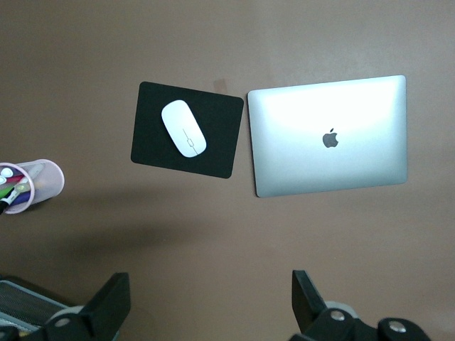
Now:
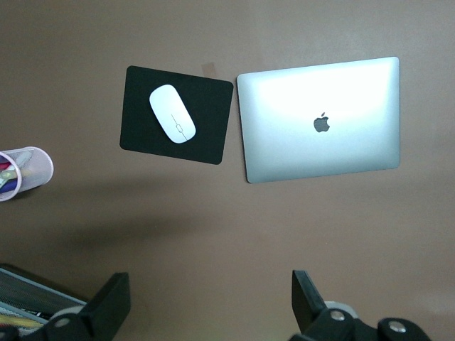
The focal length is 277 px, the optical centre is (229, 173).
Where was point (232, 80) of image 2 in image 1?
[243, 96]
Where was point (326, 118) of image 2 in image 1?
[335, 134]
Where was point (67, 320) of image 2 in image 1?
on the gripper
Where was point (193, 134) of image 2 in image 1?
[204, 148]
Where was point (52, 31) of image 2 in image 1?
[68, 48]
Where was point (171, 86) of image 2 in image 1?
[183, 101]
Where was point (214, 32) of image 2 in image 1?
[225, 50]
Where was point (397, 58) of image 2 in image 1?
[403, 76]
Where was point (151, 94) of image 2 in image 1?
[163, 109]
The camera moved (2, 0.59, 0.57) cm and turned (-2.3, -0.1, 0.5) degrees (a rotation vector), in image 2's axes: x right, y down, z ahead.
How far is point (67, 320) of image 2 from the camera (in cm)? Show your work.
Same point in image 1: it moves with the camera, so can't triangulate
Depth ≈ 10.4 cm
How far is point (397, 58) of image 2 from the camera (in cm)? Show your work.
Same point in image 1: (403, 76)
Lens distortion: small
Corrected for the turn = (403, 76) rotated by (2.3, 0.1, -0.5) degrees = (405, 62)
Disparity in x = 405 - 397 = 8 px, too small to triangulate
Depth ≈ 50.9 cm
